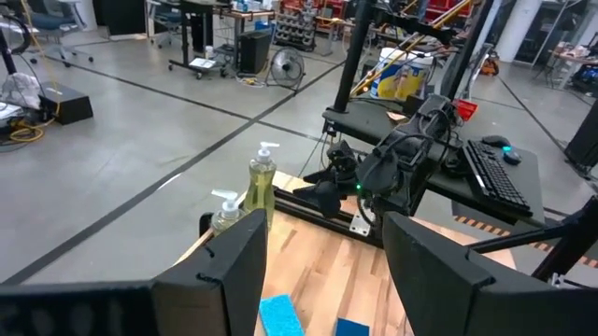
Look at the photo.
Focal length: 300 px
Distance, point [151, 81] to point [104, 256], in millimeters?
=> 2841 millimeters
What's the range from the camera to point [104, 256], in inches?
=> 63.9 inches
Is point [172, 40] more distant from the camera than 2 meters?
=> yes
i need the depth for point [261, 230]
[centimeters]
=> 9.0 centimeters
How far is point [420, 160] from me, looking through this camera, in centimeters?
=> 56.4 centimeters
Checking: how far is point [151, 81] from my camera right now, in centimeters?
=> 382.1 centimeters
